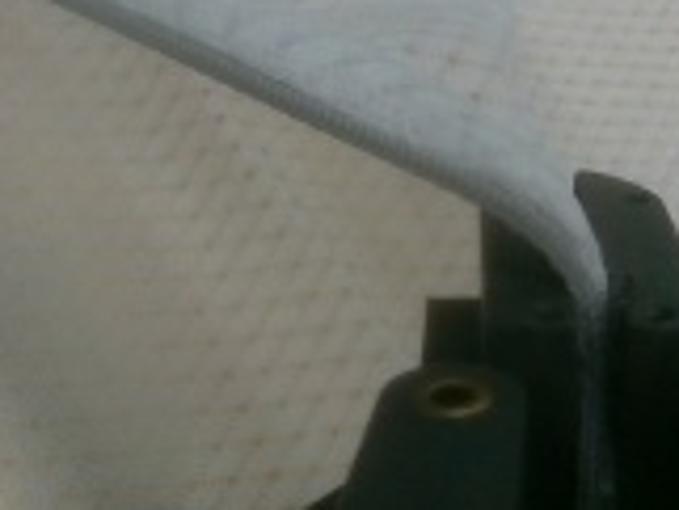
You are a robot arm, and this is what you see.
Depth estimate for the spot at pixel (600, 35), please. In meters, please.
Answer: Roughly 0.223 meters.
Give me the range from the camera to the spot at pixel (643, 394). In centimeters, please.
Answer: Looks like 7.6 centimeters.
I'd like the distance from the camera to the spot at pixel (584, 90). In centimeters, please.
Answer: Maybe 21.6 centimeters.
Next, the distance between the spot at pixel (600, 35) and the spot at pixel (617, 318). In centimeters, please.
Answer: roughly 16.2 centimeters
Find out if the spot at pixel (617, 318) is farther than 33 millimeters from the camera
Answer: yes
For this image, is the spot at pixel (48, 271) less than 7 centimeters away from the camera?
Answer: no
